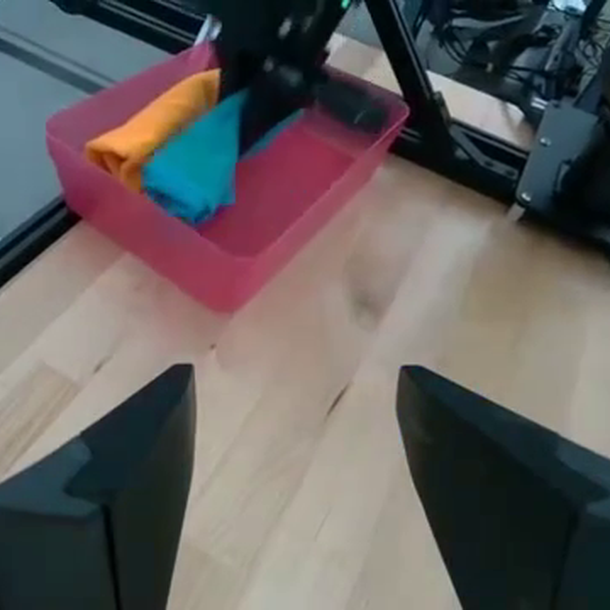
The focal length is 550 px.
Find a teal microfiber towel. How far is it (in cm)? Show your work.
Position in the image: (188, 171)
Endpoints: (187, 129), (234, 193)
Apparent size = sqrt((234 - 187)**2 + (193 - 129)**2) = 79 px
Actual size ~ 5.7 cm
Distance from the camera = focal length * actual size / apparent size = 550 * 5.7 / 79 = 39.7 cm
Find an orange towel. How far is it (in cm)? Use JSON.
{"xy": [121, 151], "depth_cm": 38.0}
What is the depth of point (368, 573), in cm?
29.8
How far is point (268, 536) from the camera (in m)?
0.300
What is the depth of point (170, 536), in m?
0.090
